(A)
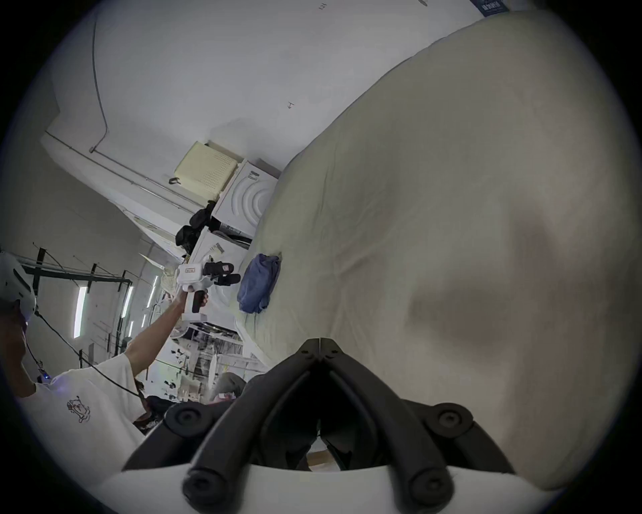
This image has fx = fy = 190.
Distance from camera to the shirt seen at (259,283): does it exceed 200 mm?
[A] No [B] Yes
[B] Yes
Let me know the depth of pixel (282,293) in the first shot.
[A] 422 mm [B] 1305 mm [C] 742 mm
[A] 422 mm
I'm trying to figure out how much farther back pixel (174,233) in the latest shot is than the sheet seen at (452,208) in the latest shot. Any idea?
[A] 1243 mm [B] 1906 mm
[B] 1906 mm
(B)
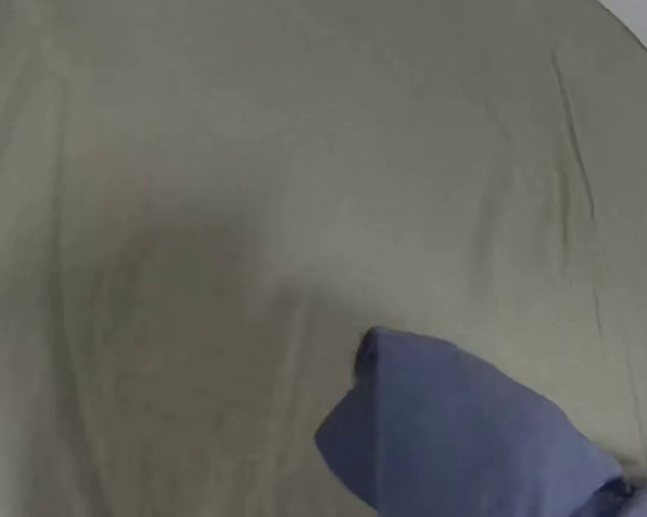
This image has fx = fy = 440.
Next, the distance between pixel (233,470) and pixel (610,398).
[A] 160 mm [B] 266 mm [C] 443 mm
[B] 266 mm
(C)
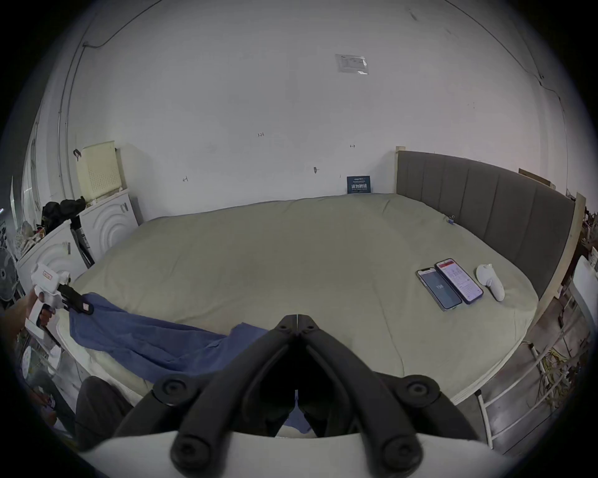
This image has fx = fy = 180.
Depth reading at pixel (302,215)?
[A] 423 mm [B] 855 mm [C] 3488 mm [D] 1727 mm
[B] 855 mm
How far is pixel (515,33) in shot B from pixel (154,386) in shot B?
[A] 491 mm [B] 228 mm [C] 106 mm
[A] 491 mm
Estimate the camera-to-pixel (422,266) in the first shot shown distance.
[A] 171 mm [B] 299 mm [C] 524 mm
[A] 171 mm
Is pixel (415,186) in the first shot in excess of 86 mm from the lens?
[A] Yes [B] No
[A] Yes
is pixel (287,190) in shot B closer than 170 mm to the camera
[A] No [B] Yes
[A] No
